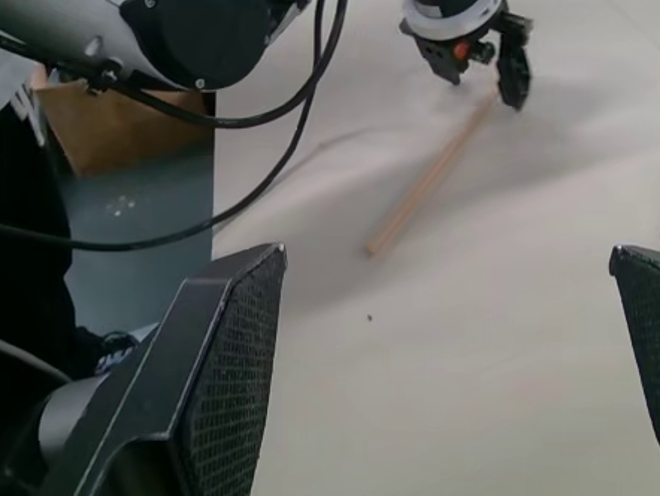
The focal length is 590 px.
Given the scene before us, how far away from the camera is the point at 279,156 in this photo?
17.37 inches

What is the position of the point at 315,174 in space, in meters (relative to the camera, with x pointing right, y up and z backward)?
(-0.010, 0.053, -0.423)

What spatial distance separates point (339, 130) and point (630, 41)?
287 mm

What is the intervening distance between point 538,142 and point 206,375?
1.329 ft

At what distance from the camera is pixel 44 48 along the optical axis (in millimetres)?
262

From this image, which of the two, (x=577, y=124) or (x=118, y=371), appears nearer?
(x=118, y=371)

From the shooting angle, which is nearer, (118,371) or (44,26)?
(118,371)

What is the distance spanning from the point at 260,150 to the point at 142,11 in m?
0.196

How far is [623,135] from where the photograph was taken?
42.1 cm

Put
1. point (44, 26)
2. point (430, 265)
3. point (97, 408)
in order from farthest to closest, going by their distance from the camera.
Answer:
1. point (430, 265)
2. point (44, 26)
3. point (97, 408)

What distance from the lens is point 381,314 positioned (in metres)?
0.332

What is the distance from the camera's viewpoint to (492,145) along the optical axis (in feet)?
1.398

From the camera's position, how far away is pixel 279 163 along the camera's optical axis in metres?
0.429

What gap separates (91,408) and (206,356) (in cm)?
1.3

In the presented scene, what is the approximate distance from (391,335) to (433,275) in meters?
0.049

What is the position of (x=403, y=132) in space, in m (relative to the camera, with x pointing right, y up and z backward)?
(0.057, 0.089, -0.448)

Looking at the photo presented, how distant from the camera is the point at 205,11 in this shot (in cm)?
26.4

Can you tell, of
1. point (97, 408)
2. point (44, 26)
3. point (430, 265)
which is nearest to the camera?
point (97, 408)

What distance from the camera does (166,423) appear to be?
0.059m

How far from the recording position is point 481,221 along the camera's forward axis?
37.4 cm

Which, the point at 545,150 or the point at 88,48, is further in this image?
the point at 545,150

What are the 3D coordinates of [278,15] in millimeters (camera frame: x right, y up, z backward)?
(-26, 119, -299)

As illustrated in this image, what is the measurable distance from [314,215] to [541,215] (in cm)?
14.7
